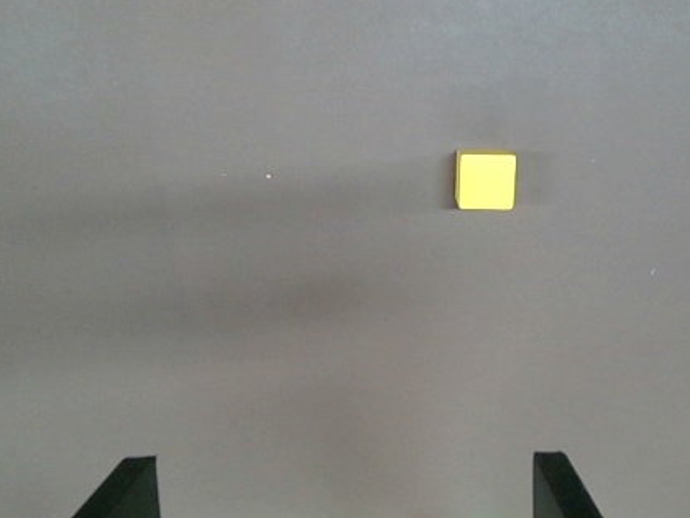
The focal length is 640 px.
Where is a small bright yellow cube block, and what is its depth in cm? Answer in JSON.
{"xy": [485, 186], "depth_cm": 56.9}
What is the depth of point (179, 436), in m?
0.70
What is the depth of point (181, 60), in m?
0.60
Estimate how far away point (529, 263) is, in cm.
63.2
